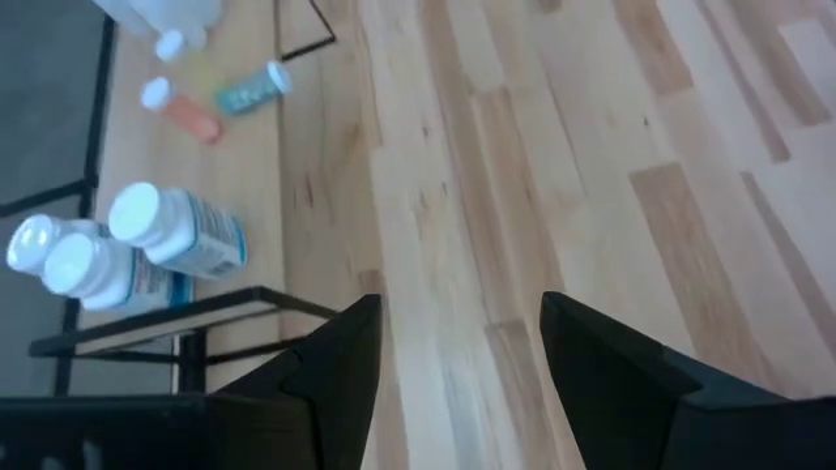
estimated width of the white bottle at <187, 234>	0.050 m.
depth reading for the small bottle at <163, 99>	0.325 m.
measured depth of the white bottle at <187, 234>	0.273 m.
